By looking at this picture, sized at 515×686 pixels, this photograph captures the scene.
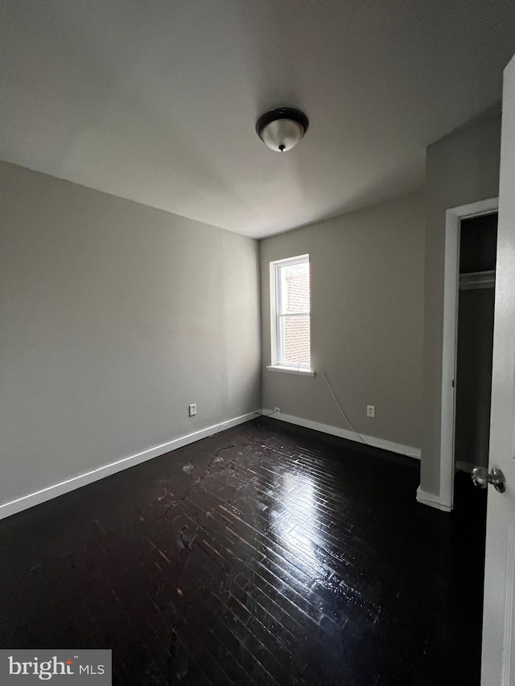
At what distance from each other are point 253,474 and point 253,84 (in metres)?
2.66

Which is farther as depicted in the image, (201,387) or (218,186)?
(201,387)

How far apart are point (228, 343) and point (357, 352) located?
1.56m

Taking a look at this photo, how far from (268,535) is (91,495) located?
1464mm

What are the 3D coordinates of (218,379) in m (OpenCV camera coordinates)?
(-0.49, 0.46, 3.39)

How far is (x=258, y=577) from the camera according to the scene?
55.9 inches

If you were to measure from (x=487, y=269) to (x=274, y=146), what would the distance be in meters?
1.84

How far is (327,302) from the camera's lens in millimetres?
3180

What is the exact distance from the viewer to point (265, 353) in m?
3.93

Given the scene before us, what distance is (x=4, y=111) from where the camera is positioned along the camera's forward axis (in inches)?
56.9

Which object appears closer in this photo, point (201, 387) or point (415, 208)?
point (415, 208)

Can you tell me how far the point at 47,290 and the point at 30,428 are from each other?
1043 mm

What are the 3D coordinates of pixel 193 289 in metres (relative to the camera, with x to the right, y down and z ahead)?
(-0.72, -0.60, 3.07)

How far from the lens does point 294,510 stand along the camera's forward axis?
76.0 inches

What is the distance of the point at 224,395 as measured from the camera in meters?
3.46

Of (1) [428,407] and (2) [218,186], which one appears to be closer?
(1) [428,407]

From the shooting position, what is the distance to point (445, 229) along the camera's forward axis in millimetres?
1794

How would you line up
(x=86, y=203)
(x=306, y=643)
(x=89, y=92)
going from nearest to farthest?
(x=306, y=643) < (x=89, y=92) < (x=86, y=203)

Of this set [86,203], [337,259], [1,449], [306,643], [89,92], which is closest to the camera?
[306,643]

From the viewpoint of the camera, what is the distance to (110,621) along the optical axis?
3.99 feet

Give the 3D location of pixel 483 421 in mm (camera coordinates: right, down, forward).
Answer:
(1842, 637, 2221)

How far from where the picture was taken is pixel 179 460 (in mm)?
2703

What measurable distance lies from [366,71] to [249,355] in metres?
2.97
